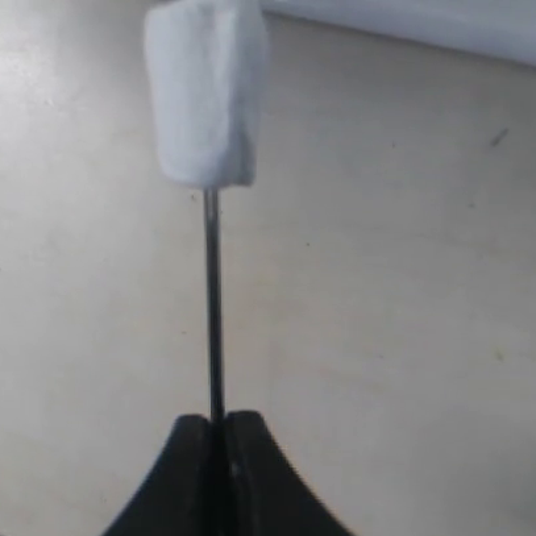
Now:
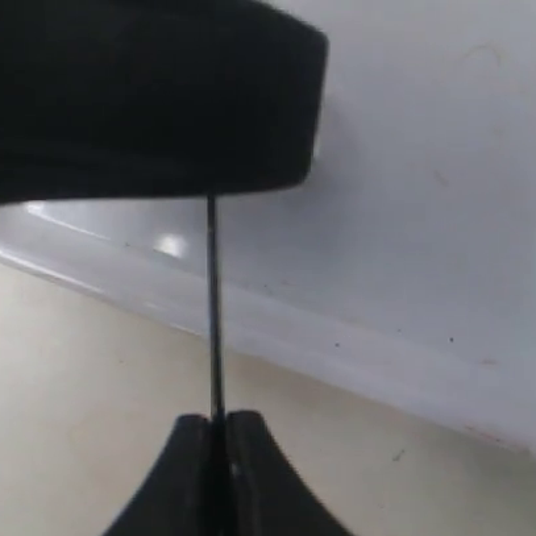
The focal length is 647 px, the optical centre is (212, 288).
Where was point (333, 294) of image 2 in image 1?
out of view
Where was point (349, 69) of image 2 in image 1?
out of view
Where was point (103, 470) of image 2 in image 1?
[134, 197]
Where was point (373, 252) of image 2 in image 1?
out of view
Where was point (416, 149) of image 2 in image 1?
out of view
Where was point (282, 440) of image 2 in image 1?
[344, 135]
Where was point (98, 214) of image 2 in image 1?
out of view
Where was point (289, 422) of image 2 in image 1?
[353, 109]
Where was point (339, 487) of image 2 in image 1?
[416, 187]
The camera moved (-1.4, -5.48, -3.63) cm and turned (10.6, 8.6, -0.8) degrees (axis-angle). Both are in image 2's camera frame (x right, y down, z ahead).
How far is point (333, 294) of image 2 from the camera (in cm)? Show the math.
Same point in image 1: out of view, so can't triangulate
Estimated depth: about 19.8 cm
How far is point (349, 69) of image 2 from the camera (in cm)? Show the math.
Same point in image 1: out of view, so can't triangulate
Estimated depth: about 19.8 cm
